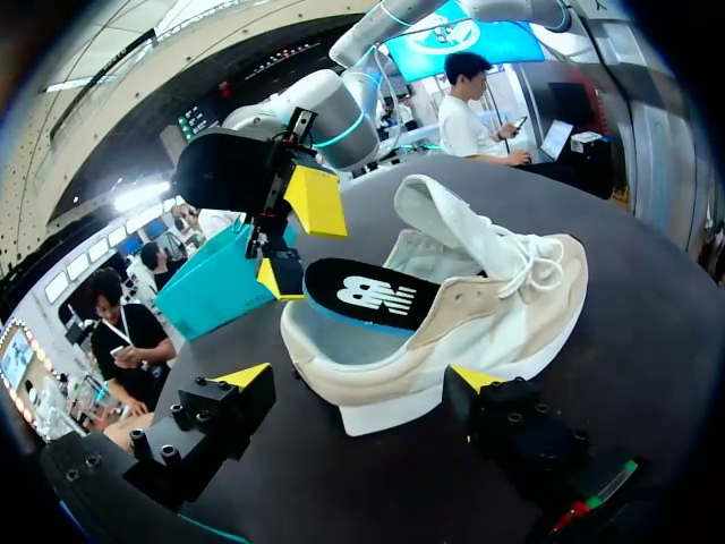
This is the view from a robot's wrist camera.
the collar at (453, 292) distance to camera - 5 in.
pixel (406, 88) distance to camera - 164 in.
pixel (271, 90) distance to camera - 163 in.
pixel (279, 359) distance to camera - 12 in.
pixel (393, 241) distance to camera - 17 in.
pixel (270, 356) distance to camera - 12 in.
